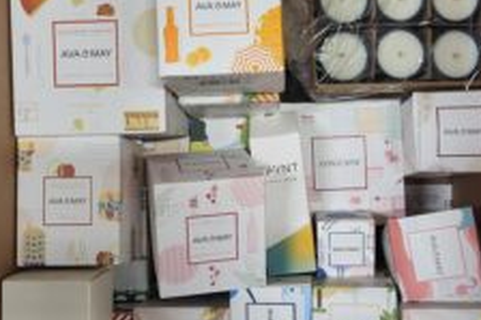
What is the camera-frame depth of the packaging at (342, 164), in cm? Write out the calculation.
Edge pixels: (280, 106), (401, 105)
Actual span across the view ≈ 9.6 cm
Span in the image = √((401 − 280)² + (106 − 105)²) = 121 px
Focal length ≈ 640 px
Depth = focal length × actual span / span in the image = 640 × 9.6 / 121 = 50.8 cm
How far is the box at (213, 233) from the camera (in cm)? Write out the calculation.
Edge pixels: (203, 152), (203, 296)
Actual span across the view ≈ 14.8 cm
Span in the image = 296 − 152 = 144 px
Depth = focal length × actual span / span in the image = 640 × 14.8 / 144 = 65.8 cm
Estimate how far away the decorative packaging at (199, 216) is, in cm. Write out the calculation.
Edge pixels: (203, 152), (203, 296)
Actual span across the view ≈ 14.7 cm
Span in the image = 296 − 152 = 144 px
Depth = focal length × actual span / span in the image = 640 × 14.7 / 144 = 65.3 cm
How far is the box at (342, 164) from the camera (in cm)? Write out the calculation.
Edge pixels: (280, 106), (401, 105)
Actual span across the view ≈ 9.6 cm
Span in the image = √((401 − 280)² + (106 − 105)²) = 121 px
Depth = focal length × actual span / span in the image = 640 × 9.6 / 121 = 50.8 cm
